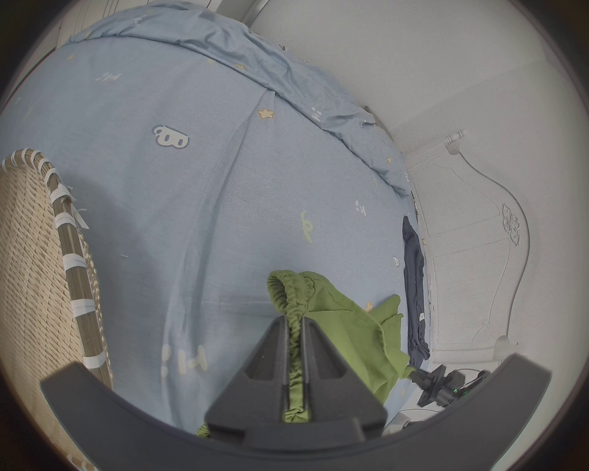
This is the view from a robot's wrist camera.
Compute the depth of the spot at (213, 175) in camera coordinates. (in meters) 0.177 meters
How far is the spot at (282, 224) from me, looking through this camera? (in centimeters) 22.1 centimeters
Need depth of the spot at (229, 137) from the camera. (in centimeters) 20.3 centimeters
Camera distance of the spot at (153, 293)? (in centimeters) 11.0 centimeters
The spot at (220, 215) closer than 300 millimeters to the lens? Yep
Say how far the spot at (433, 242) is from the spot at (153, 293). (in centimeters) 116.4 centimeters
